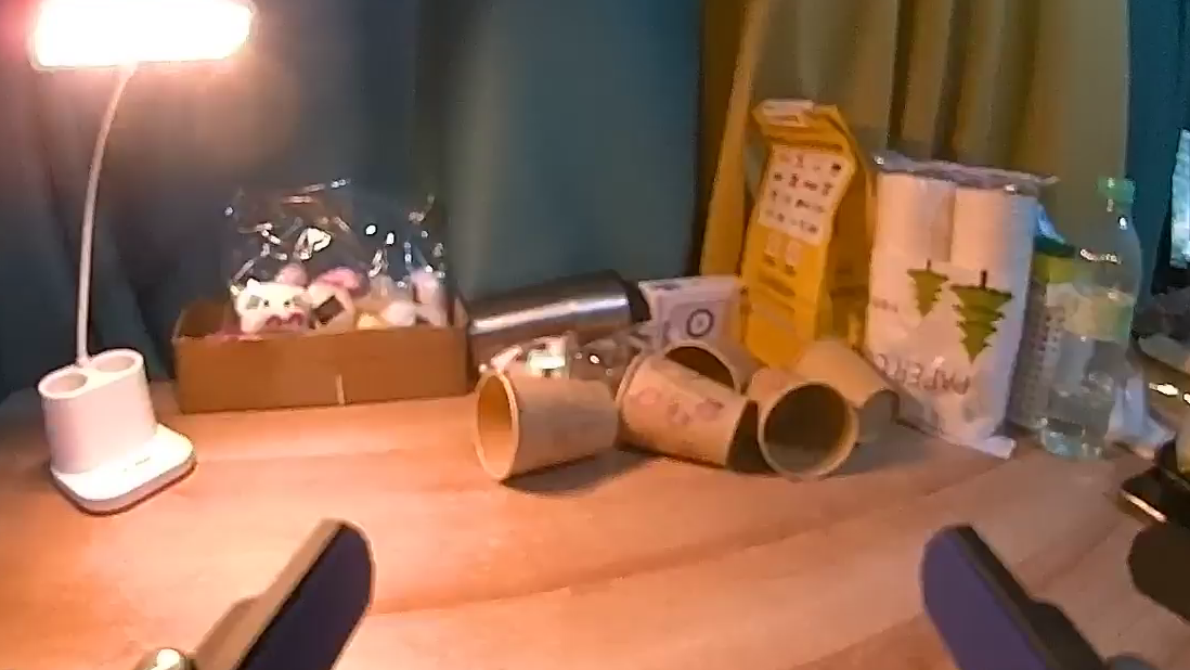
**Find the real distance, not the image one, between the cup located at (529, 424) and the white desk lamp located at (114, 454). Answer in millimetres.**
302 mm

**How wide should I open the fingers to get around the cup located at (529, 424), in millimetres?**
60 mm

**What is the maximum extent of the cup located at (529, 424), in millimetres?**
103 mm

